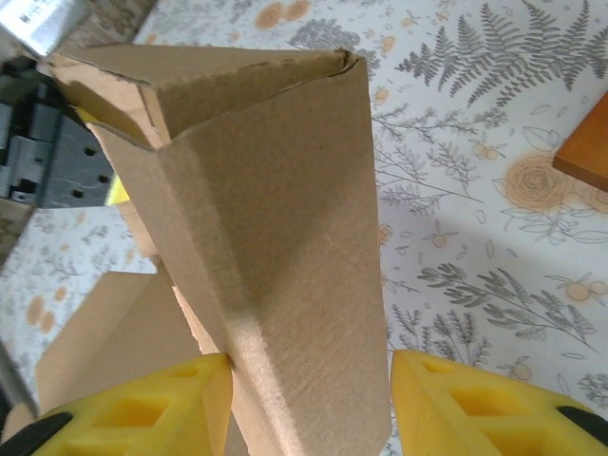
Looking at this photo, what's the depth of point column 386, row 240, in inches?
Looks like 11.6 in.
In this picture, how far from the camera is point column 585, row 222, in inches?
That's 9.3 in.
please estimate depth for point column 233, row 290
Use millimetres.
Estimated at 70 mm.
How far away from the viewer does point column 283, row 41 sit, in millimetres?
Somewhere near 428 mm.
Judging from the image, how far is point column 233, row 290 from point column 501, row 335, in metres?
Roughly 0.227 m in a straight line.
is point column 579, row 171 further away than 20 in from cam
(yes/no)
No.
